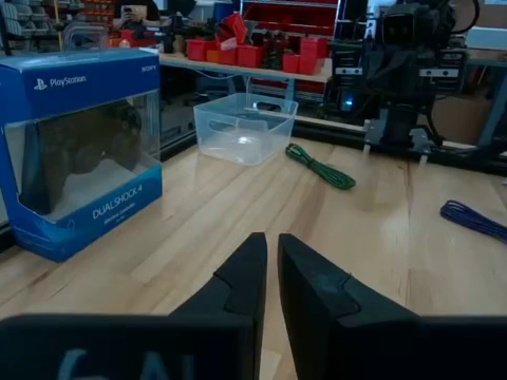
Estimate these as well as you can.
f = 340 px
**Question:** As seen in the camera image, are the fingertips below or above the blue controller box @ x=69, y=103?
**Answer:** below

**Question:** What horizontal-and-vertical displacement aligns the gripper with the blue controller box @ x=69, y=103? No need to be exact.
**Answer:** left 164 mm, then up 28 mm

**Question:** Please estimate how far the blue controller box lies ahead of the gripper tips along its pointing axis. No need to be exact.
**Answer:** approximately 205 mm

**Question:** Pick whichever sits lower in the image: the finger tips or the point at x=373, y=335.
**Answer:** the point at x=373, y=335

